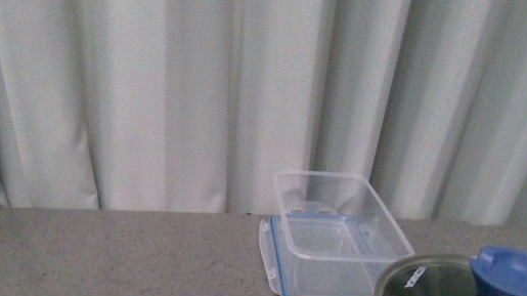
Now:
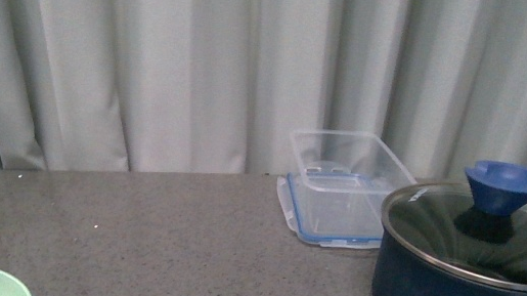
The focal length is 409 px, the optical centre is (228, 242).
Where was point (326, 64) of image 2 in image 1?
[313, 101]
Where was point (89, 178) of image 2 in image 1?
[55, 218]
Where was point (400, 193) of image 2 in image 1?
[396, 267]
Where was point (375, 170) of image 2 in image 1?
[363, 211]
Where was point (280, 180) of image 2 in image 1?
[263, 226]
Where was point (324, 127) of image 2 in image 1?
[310, 165]
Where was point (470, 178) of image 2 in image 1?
[475, 273]
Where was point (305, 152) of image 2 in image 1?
[289, 192]
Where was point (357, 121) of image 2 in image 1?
[345, 158]
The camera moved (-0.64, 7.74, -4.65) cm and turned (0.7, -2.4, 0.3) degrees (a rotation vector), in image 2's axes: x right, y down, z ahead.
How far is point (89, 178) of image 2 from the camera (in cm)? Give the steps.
Same point in image 1: (55, 218)
Lens distortion: small
Corrected for the turn = (55, 218) rotated by (-0.7, 2.4, -0.3) degrees = (75, 224)
Parallax in y = 224 - 178 = 46 px
Pixels from centre = 224 - 242 = -18 px
Depth = (focal length · move down - pixels from centre · move ahead) / parallax = (409 · 7.74 - (-18) · (-4.65)) / 46 = (3165.66 - 83.7) / 46 = 3081.96 / 46 = 67.0 cm
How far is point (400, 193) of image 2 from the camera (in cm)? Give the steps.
Same point in image 1: (396, 267)
Lens distortion: small
Corrected for the turn = (396, 267) rotated by (-0.7, 2.4, -0.3) degrees = (417, 272)
Parallax in y = 272 - 193 = 79 px
Pixels from centre = 272 - 242 = 30 px
Depth = (focal length · move down - pixels from centre · move ahead) / parallax = (409 · 7.74 - 30 · (-4.65)) / 79 = (3165.66 - (-139.5)) / 79 = 3305.16 / 79 = 41.8 cm
